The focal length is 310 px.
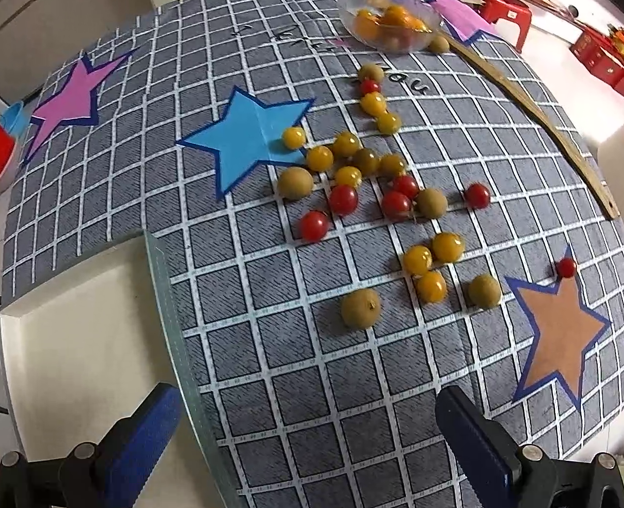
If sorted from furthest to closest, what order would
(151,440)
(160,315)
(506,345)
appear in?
(506,345) > (160,315) > (151,440)

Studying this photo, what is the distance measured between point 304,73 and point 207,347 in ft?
0.918

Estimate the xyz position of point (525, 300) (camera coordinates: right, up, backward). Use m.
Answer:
(0.183, -0.033, -0.213)

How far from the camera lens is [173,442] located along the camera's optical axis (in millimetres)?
177

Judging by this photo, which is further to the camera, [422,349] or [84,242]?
[84,242]

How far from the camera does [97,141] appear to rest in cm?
26.7

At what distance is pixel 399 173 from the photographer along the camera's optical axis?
232 millimetres

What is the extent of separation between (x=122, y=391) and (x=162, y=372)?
4.3 cm

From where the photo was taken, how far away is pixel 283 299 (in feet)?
0.705

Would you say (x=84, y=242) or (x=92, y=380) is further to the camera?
(x=84, y=242)

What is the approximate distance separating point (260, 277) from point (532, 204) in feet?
0.869

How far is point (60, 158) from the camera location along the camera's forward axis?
266mm

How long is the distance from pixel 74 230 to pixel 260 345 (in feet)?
0.729

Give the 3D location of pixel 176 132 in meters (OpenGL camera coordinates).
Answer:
(-0.130, 0.123, -0.264)

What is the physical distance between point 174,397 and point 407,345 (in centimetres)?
16.2

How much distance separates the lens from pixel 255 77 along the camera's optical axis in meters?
0.285

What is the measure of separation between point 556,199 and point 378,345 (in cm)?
25.3

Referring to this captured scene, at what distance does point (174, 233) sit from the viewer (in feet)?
0.757

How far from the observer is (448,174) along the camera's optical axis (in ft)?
0.811

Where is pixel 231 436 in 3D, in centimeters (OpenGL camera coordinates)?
(-5.8, -12.8, -18.4)

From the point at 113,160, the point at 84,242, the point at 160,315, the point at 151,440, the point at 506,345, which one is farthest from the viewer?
the point at 113,160

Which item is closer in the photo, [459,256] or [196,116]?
[459,256]

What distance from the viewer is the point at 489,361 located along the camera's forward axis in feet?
0.651
